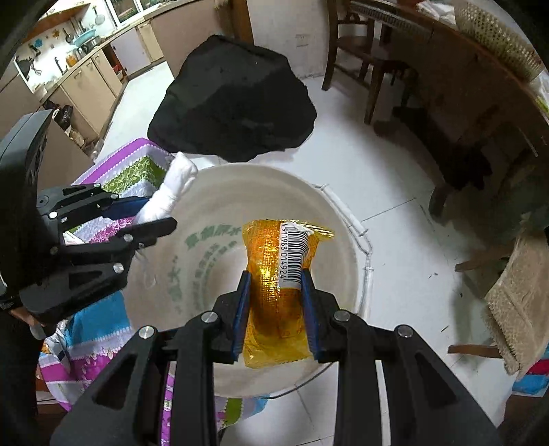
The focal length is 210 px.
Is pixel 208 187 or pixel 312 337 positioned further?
pixel 208 187

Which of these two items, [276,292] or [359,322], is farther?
[276,292]

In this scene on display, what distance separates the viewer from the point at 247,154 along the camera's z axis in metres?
1.003

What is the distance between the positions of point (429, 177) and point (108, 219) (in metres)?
1.223

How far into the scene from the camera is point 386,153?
3.014 feet

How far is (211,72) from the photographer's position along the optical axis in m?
0.818

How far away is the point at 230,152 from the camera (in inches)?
38.74

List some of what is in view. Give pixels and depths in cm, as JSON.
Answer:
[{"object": "white bucket", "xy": [212, 192], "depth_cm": 24.8}]

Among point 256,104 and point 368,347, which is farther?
point 256,104

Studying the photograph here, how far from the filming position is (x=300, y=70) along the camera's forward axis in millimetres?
1175

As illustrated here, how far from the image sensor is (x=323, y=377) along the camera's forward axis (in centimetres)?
56.9

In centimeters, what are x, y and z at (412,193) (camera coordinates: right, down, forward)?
(62.3, -16.1, 81.2)

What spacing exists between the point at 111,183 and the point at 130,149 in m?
0.085

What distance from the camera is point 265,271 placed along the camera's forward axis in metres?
0.122

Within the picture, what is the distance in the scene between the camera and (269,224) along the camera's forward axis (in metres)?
0.140

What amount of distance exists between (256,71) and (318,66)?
2.143ft

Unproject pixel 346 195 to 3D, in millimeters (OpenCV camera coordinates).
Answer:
(296, -139, 847)

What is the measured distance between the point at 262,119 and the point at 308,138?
0.261m
